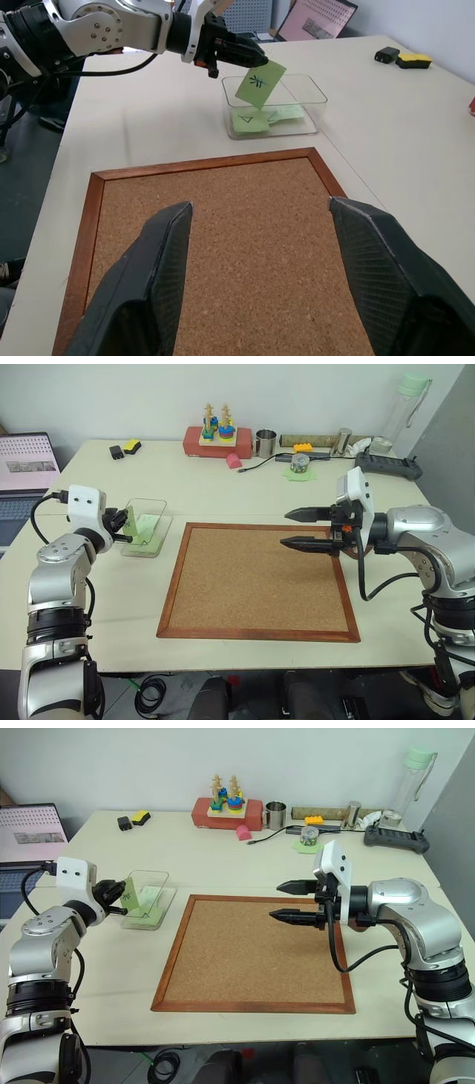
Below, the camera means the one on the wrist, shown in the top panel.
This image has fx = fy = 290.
The camera is separated from the spot at x=53, y=254 by 11.1 inches.
The spot at x=185, y=337 has a depth from the camera of 8.7 inches.
For the spot at x=41, y=86 versus the spot at x=200, y=141, closer to the camera is the spot at x=41, y=86.
distance from the spot at x=41, y=86 to the green note seen at x=260, y=82 is roughly 11.6 inches
Of the spot at x=147, y=163 and the spot at x=321, y=125, nearest the camera position is the spot at x=147, y=163.
The direct distance between the spot at x=219, y=148 and the spot at x=321, y=125 works out to 7.0 inches.
Seen from the camera, the green note seen at x=260, y=82 lies at a depth of 17.9 inches.
The vector from the spot at x=147, y=163 to the spot at x=200, y=141 has a length of 3.3 inches.
